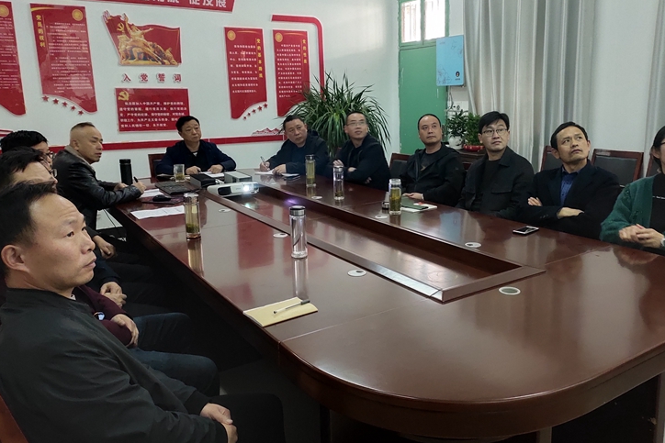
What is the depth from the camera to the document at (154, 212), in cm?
307.2
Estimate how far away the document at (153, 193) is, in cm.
348.1
